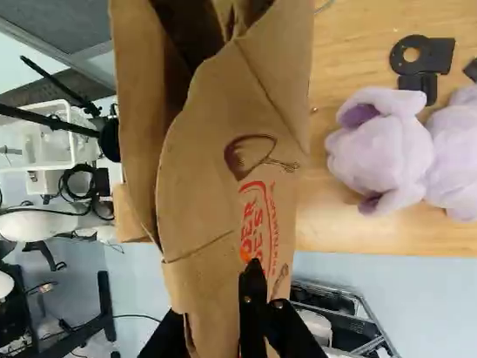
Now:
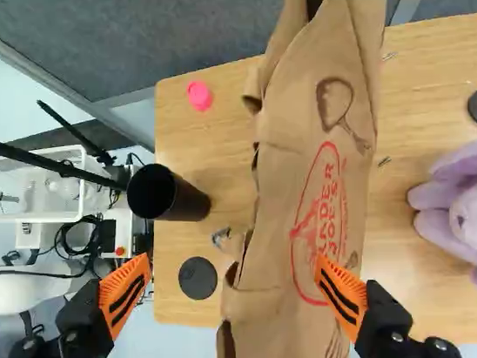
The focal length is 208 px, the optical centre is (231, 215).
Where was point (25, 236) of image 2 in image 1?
[33, 183]
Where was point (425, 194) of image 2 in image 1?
[332, 139]
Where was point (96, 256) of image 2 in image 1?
[96, 200]
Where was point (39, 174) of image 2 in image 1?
[34, 128]
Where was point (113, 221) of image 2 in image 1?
[105, 169]
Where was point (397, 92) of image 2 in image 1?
[330, 42]
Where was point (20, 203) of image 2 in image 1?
[23, 155]
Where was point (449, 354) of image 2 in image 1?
on the gripper
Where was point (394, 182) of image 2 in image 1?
[318, 129]
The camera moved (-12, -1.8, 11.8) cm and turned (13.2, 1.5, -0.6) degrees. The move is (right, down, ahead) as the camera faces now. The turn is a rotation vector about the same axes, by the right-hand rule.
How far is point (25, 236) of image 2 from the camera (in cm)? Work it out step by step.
Match in image 1: (33, 183)
Lens distortion: small
With the camera's turn undone = (33, 183) rotated by (-13.2, -1.5, 0.6) degrees = (25, 229)
Parallax in y = 229 - 236 = -7 px, too small to triangulate
Depth by eye ~ 76.7 cm
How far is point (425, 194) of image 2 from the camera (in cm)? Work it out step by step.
Match in image 1: (332, 139)
Lens distortion: small
With the camera's turn undone = (332, 139) rotated by (-13.2, -1.5, 0.6) degrees = (321, 191)
Parallax in x = 321 - 425 = -104 px
Pixels from centre = 321 - 231 = 90 px
Depth = (focal length * move right - pixels from centre * move ahead) / parallax = (208 * (-12) - 90 * 11.8) / (-104) = (-2496 - 1062) / (-104) = -3558 / (-104) = 34.2 cm
